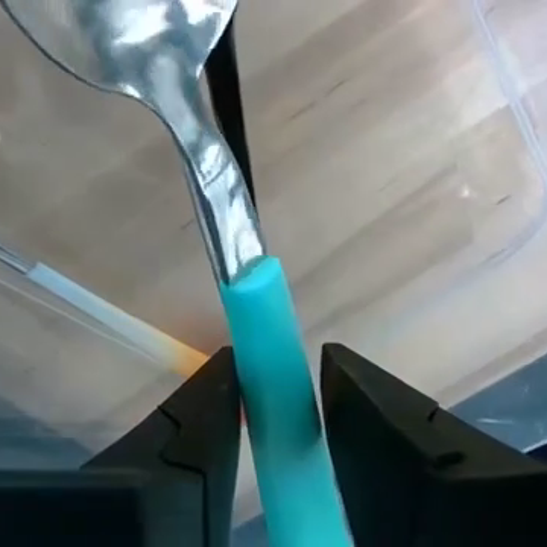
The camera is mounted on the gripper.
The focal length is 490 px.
Euclidean distance to the teal handle at [290, 458] from fingertips (inches): 0.8
